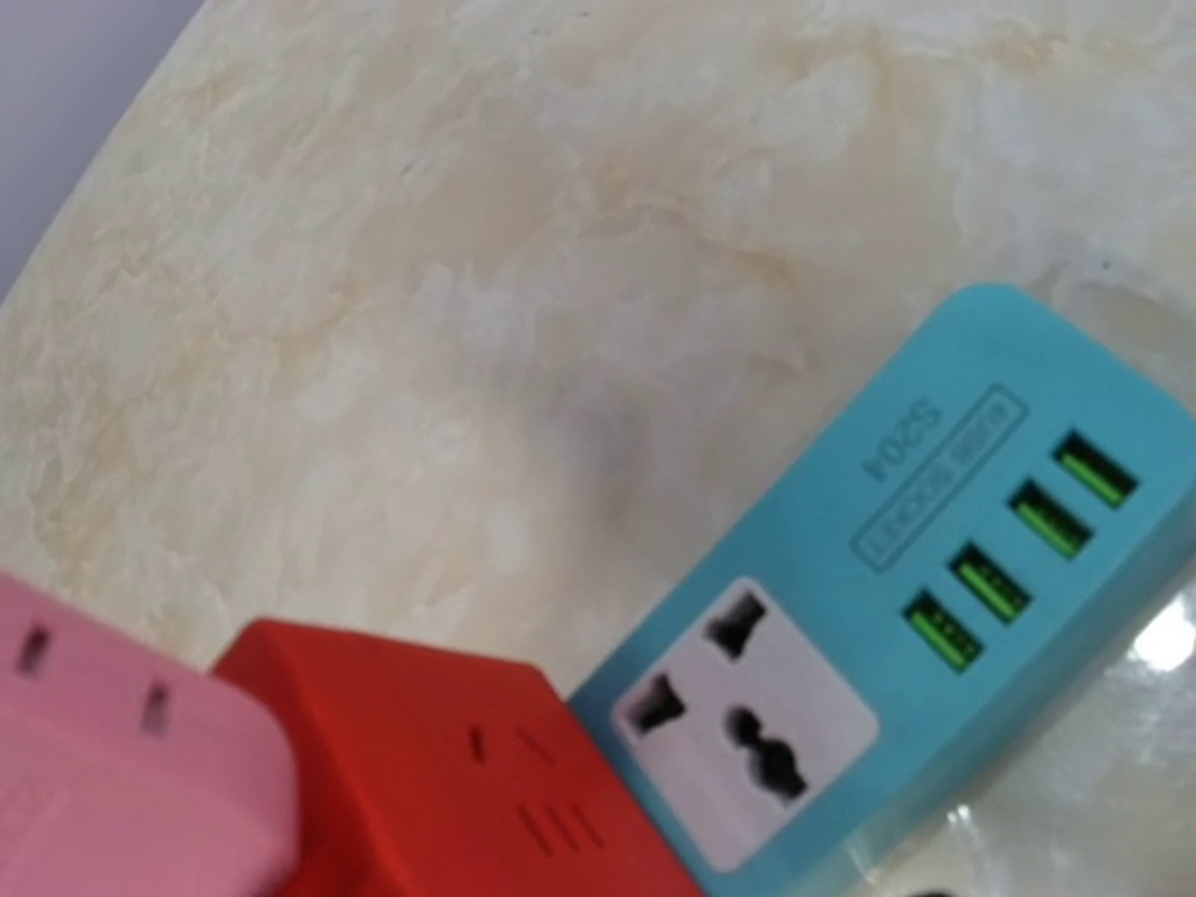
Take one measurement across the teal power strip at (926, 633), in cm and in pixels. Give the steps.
Actual span ≈ 5.6 cm
Endpoints: (773, 488), (1026, 727)
Span in pixels = √((1026 − 773)² + (727 − 488)²) = 348 px
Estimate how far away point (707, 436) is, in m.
0.20
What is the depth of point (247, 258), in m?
0.33
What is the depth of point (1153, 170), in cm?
16.0
